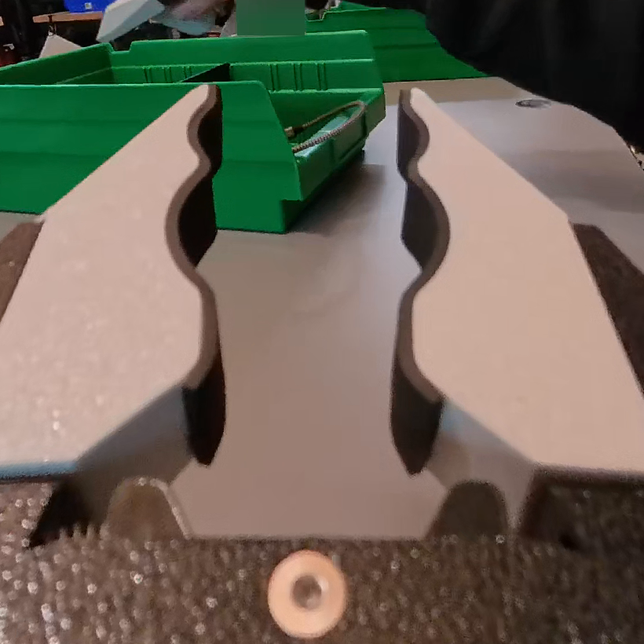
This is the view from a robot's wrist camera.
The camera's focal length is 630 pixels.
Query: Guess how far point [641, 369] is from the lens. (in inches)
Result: 3.0 in
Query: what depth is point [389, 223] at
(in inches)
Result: 16.0 in
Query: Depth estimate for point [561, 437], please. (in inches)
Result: 2.8 in
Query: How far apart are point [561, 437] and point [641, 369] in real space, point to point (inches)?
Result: 0.6 in
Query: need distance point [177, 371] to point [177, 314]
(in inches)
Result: 0.3 in
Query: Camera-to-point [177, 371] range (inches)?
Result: 3.0 in
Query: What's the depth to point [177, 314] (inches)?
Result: 3.2 in
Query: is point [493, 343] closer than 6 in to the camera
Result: yes
